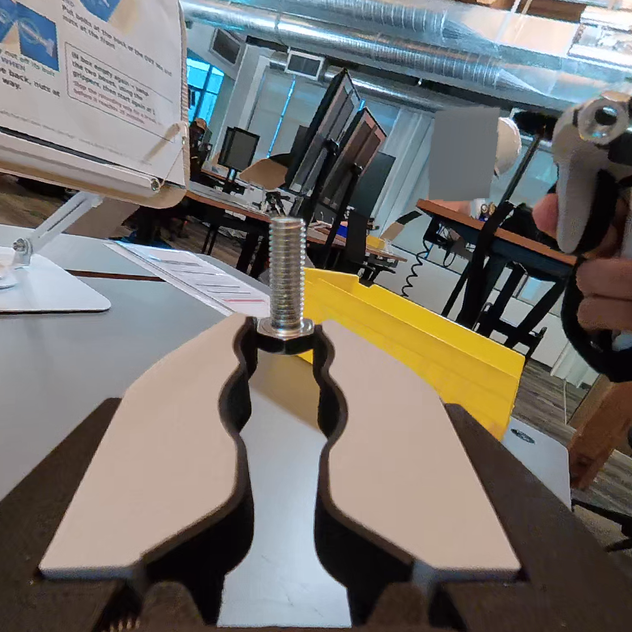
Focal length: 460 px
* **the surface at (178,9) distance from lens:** 0.491 meters.
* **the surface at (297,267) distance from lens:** 0.126 meters.
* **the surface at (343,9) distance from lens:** 5.280 meters.
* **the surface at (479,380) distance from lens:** 0.475 meters.
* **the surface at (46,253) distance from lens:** 0.573 meters.
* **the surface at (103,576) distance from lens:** 0.058 meters.
